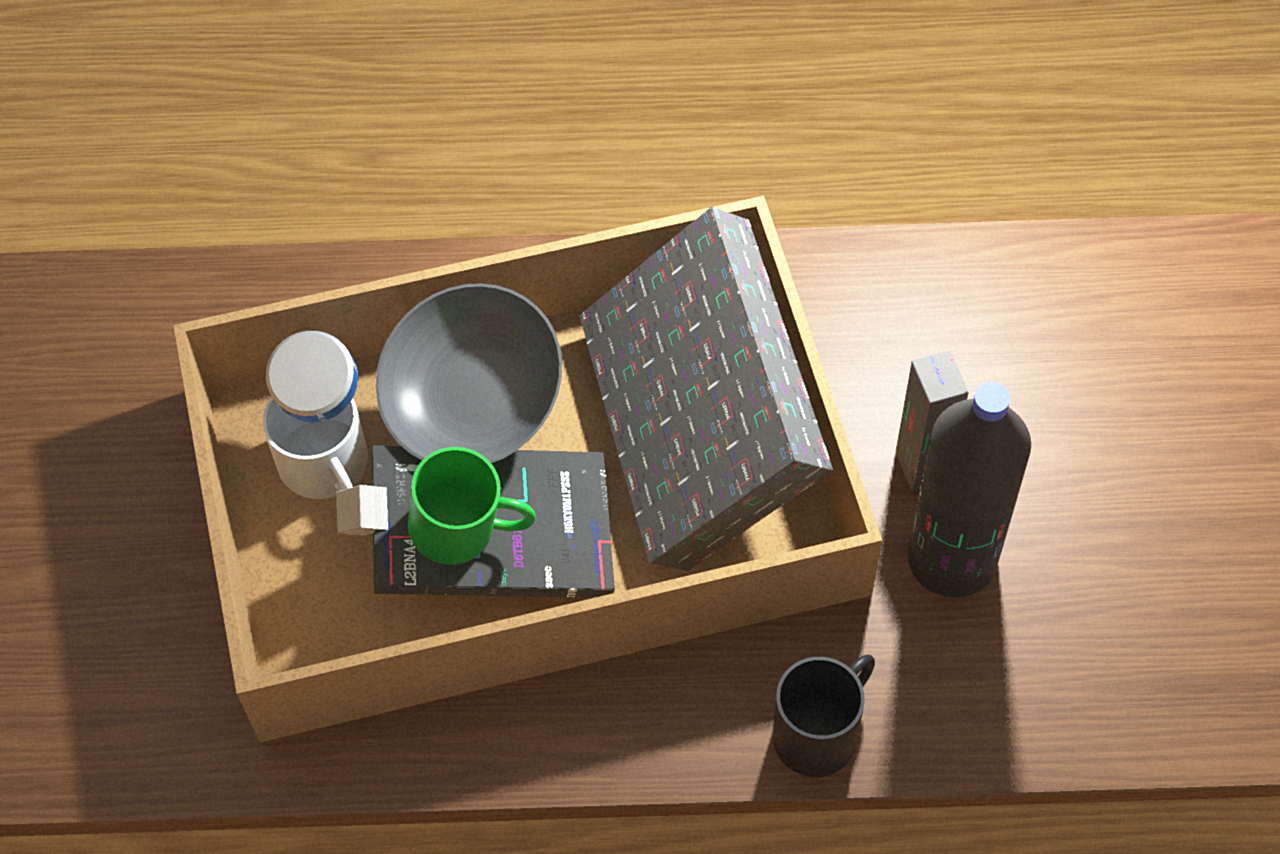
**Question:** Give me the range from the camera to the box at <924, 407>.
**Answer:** 6.6 feet

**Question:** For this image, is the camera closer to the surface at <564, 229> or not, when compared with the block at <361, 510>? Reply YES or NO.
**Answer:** NO

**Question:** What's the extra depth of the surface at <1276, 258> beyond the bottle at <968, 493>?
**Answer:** 1.2 feet

